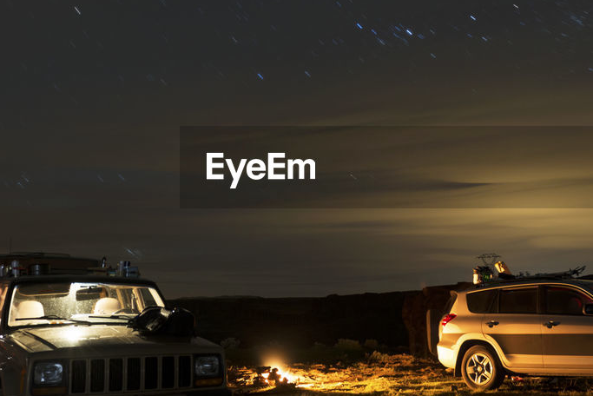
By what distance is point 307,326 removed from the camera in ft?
178

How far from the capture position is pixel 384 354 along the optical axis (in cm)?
2331

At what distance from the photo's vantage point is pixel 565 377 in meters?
13.6

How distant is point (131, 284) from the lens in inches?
379

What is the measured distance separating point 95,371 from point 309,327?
153 ft

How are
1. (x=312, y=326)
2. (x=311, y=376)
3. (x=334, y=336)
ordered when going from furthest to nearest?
(x=312, y=326) > (x=334, y=336) > (x=311, y=376)

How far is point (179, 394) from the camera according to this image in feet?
25.8

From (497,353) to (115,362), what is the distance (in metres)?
7.69

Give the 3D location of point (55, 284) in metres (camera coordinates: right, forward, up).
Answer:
(-2.75, 9.41, -0.99)

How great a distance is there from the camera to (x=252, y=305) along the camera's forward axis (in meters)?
73.5

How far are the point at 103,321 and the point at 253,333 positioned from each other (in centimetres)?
3778

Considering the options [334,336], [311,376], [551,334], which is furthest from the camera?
[334,336]

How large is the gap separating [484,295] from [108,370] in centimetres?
785

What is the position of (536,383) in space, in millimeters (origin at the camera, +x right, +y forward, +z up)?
(4375, 14472, -3377)

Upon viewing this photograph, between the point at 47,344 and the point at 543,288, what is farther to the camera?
the point at 543,288

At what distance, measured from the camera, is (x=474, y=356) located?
13.8m

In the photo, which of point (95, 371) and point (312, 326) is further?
point (312, 326)

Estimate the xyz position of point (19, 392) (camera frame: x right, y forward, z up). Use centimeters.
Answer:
(-249, 748, -176)

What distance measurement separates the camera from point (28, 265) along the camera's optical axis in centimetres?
1012

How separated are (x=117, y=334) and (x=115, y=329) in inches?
13.5

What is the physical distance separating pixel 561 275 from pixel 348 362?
10.5 m

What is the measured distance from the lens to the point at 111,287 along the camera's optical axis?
9927mm
